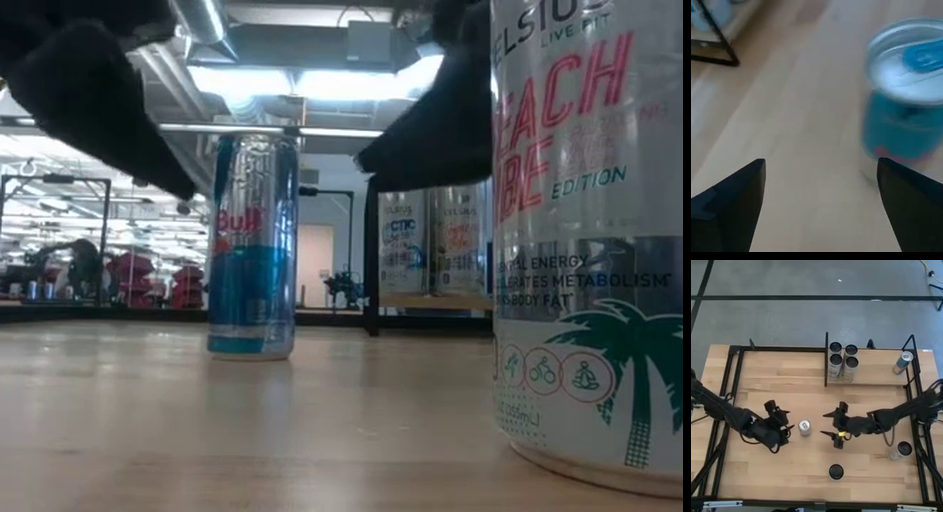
**What two moves in the plane at right angles to the fingers would put the TCP in line with the can at column 924, row 91? A rough figure will do.**
right by 5 cm, up by 4 cm

